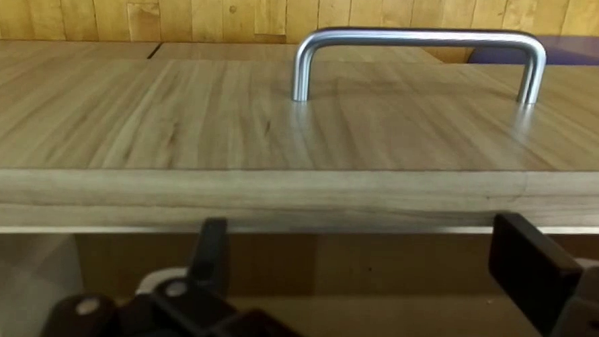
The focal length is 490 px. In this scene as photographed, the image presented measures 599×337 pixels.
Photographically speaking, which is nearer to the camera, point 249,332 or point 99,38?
point 249,332

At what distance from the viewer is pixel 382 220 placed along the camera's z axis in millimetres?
154

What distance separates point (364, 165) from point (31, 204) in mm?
100

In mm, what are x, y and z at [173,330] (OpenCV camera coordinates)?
(-28, 36, 108)

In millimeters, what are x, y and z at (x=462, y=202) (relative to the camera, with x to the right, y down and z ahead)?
(50, 10, 154)

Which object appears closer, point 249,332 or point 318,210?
point 249,332

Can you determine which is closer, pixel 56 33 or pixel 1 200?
pixel 1 200

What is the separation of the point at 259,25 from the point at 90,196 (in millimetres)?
758

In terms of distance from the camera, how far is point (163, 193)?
0.472ft

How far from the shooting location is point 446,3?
88.3 cm

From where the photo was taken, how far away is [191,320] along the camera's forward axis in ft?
0.33

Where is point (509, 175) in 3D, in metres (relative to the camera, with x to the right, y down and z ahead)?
(0.063, 0.002, 0.153)

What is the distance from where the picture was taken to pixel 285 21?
85.9 centimetres

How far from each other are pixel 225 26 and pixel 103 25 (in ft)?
0.68

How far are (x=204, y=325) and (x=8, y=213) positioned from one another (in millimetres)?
83

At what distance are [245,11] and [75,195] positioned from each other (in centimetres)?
75.6

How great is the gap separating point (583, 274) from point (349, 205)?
0.06 m

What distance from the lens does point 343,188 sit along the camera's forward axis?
0.15 metres

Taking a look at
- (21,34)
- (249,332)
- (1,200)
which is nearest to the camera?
(249,332)

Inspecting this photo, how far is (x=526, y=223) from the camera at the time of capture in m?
0.15

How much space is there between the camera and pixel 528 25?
0.92 m

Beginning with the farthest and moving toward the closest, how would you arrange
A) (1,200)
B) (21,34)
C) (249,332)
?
(21,34) > (1,200) > (249,332)

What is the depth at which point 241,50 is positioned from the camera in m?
0.75
